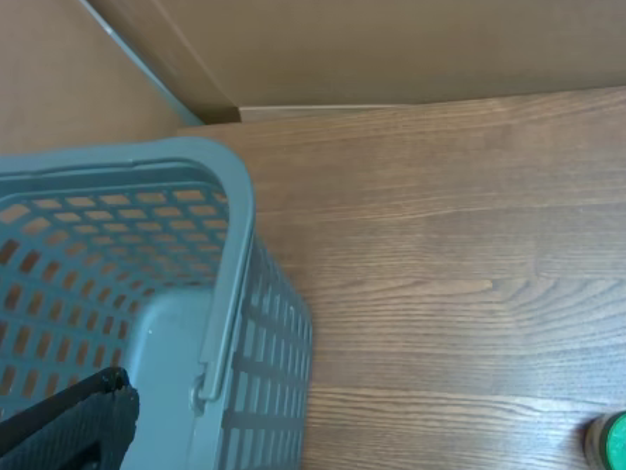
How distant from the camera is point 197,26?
0.615m

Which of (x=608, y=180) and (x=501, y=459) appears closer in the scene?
(x=501, y=459)

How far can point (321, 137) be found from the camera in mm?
654

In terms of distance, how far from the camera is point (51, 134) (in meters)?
0.591

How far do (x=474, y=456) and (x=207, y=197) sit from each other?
351mm

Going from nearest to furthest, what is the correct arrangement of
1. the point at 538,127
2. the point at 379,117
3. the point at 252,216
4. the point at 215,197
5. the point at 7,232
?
the point at 252,216, the point at 215,197, the point at 7,232, the point at 538,127, the point at 379,117

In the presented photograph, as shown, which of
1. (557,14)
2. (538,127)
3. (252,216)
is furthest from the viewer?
(538,127)

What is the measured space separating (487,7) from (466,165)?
18.1 centimetres

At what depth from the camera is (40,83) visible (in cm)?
57.4

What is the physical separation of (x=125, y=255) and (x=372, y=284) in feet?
0.892

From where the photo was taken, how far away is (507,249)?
502 millimetres

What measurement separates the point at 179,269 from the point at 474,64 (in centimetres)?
44.7

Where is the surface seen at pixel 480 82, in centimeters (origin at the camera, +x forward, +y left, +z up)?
(59.9, -22.7, 20.7)

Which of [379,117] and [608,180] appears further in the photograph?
[379,117]

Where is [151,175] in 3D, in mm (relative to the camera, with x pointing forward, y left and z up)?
(342, 116, 43)

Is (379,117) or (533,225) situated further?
(379,117)

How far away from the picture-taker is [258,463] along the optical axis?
35.0 cm

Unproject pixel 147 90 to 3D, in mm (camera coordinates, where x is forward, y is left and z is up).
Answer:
(725, 252, 221)

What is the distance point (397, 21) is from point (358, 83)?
4.97 inches

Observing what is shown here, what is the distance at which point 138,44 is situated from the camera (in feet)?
2.202

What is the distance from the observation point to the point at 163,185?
353mm

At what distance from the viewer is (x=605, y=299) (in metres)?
0.448

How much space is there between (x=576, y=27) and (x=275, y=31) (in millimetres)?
363
